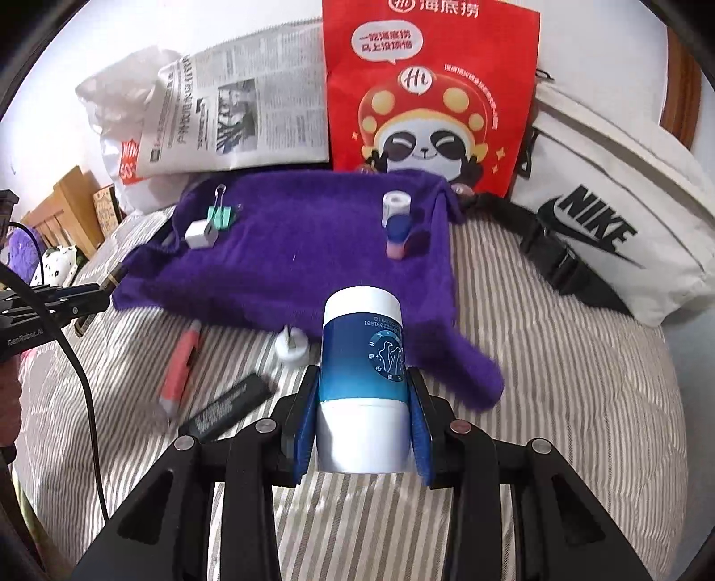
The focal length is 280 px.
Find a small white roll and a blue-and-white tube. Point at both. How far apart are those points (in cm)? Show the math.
Small white roll: at (396, 202), depth ~ 26.5 cm
Blue-and-white tube: at (363, 412), depth ~ 8.8 cm
Gap across the image ~ 14.3 cm
Depth gap = 26.5 - 8.8 = 17.7 cm
Total distance = sqrt(gap across the image**2 + depth gap**2) = sqrt(14.3**2 + 17.7**2) = 22.8 cm
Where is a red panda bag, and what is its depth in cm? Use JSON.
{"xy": [430, 83], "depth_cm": 21.4}
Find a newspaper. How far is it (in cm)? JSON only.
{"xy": [244, 101], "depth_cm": 25.9}
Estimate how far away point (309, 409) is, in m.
0.089
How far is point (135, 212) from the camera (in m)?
0.363
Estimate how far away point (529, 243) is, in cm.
25.2
